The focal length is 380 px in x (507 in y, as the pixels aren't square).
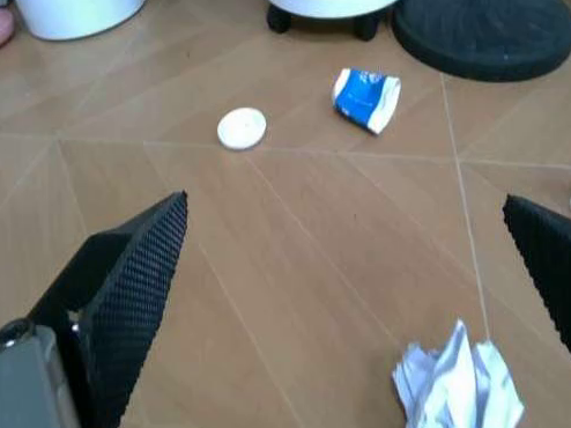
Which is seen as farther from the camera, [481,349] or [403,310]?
[403,310]

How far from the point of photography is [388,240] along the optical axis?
0.558 metres

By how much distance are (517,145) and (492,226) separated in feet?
0.574

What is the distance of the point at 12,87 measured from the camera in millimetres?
946

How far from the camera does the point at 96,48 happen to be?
102.6cm

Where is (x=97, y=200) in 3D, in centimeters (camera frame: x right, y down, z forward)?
(-33.4, -1.8, 67.7)

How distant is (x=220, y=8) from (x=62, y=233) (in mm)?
689

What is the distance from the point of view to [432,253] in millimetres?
535

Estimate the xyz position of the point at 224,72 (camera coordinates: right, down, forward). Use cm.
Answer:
(-14.3, -25.4, 88.2)

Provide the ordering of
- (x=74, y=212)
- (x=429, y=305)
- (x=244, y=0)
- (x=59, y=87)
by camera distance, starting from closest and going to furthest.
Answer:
(x=429, y=305)
(x=74, y=212)
(x=59, y=87)
(x=244, y=0)

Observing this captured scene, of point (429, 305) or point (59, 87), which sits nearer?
point (429, 305)

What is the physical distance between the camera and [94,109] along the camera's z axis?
2.790 ft

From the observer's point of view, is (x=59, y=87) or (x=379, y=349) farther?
(x=59, y=87)

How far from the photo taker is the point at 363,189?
0.622 meters

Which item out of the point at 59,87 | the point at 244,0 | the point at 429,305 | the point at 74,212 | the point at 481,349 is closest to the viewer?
the point at 481,349

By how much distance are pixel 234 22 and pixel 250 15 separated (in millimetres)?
52

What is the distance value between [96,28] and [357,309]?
972mm

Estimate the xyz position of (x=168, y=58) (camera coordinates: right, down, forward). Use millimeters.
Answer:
(-297, -298, 949)

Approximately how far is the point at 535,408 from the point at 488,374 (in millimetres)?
81

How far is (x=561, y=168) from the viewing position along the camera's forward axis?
600mm

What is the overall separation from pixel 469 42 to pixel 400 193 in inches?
14.66

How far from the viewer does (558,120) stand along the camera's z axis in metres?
0.667

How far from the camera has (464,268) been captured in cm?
51.5
